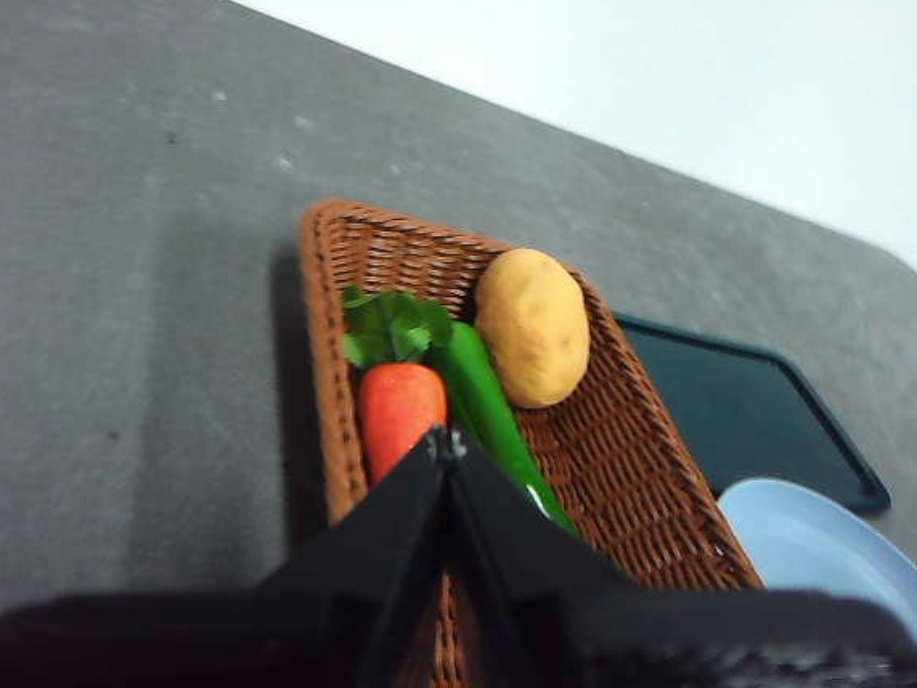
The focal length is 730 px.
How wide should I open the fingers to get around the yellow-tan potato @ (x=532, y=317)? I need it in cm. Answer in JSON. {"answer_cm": 6.0}
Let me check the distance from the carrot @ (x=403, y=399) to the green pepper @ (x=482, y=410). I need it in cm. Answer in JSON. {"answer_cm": 5.3}
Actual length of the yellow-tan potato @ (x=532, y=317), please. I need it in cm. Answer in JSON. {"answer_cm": 8.8}
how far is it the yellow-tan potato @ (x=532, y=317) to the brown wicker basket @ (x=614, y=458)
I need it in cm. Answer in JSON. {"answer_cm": 8.6}
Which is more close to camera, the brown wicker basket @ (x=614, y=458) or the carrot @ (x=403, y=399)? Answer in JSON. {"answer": "carrot"}
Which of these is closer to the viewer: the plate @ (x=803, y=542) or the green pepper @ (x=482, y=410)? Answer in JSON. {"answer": "green pepper"}
